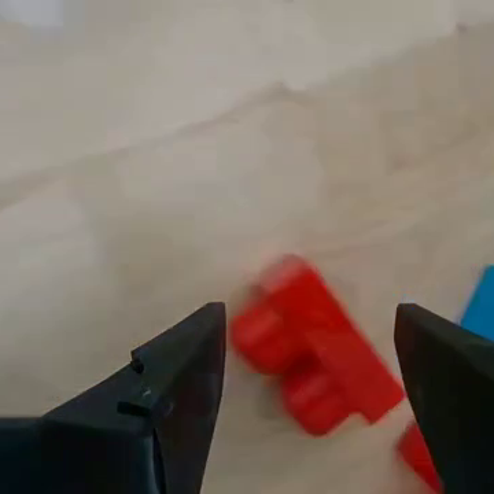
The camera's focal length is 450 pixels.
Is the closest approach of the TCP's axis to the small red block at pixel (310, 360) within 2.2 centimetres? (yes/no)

No

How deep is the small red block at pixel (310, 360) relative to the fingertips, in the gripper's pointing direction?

About 2.1 inches along the axis.

